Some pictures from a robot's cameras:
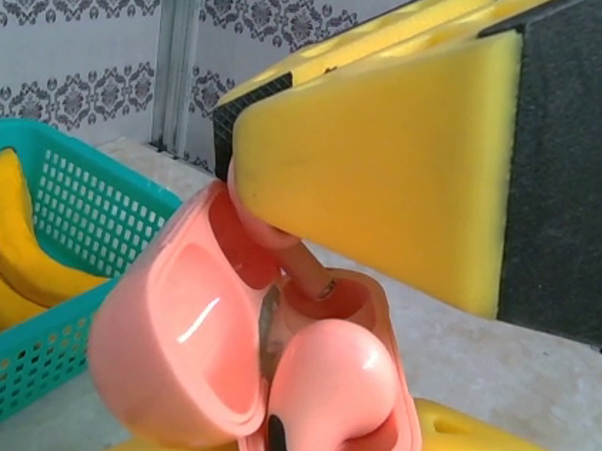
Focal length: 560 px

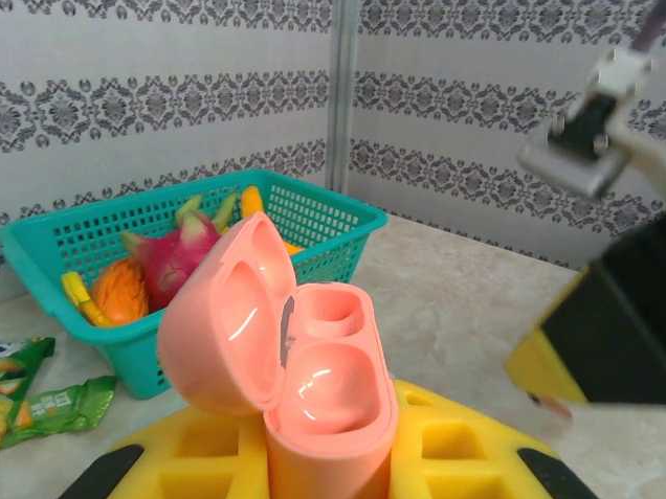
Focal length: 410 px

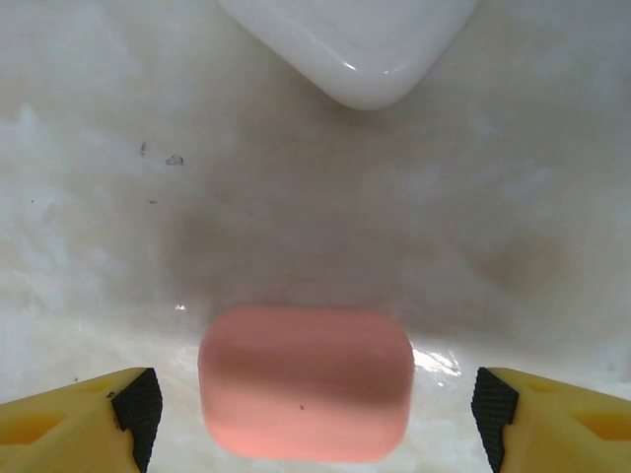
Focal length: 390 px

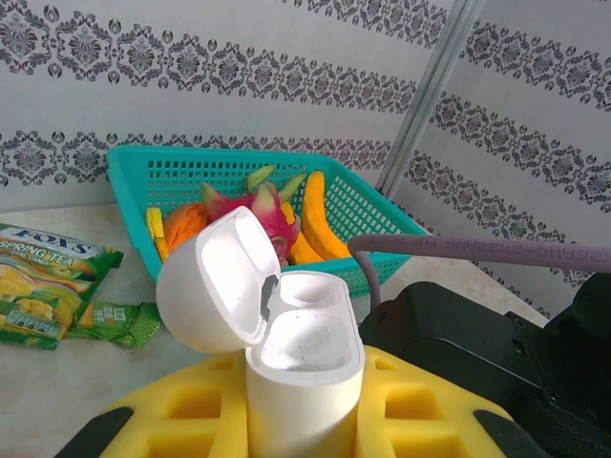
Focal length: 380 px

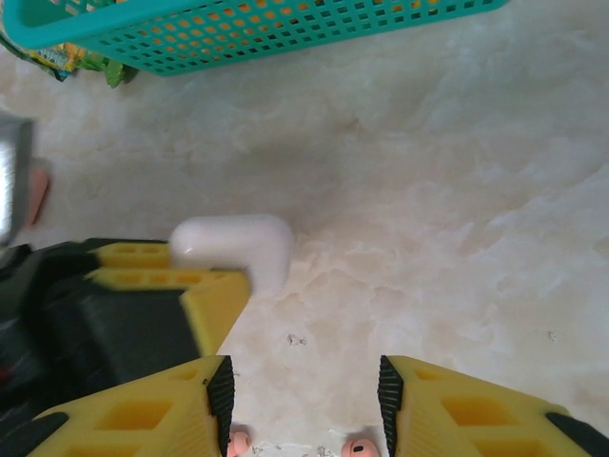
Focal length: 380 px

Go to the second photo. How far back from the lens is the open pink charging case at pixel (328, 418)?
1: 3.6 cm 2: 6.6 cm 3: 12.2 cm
2
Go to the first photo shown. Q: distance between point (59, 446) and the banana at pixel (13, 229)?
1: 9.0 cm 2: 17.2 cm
2
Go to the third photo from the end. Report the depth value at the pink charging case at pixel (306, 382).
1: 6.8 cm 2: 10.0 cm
2
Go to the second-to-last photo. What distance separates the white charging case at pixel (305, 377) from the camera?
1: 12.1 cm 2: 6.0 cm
2
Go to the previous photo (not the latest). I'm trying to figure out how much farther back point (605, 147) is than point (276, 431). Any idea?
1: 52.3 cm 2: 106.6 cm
1
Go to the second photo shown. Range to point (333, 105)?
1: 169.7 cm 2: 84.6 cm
2
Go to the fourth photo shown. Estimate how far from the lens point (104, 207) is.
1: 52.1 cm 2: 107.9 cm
1
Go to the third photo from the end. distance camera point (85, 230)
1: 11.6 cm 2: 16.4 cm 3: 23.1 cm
1
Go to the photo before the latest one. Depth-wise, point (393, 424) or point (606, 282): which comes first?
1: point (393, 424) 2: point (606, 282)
1
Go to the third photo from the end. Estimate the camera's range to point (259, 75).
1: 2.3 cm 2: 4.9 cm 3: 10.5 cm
3
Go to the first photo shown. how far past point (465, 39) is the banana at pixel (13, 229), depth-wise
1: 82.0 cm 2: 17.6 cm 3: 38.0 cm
3
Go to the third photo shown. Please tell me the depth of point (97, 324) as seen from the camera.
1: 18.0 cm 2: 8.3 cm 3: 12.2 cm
3
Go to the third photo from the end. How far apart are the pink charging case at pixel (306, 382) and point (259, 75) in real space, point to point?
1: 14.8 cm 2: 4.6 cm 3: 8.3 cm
3
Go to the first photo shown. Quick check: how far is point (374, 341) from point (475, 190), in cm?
2.2 cm
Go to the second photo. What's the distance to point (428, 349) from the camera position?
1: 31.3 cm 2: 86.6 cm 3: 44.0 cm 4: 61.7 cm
3
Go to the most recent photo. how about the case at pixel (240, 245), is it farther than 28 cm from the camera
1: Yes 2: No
2
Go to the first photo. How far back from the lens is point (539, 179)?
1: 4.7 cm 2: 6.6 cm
2
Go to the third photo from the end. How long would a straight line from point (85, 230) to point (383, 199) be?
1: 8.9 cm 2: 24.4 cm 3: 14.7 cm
1
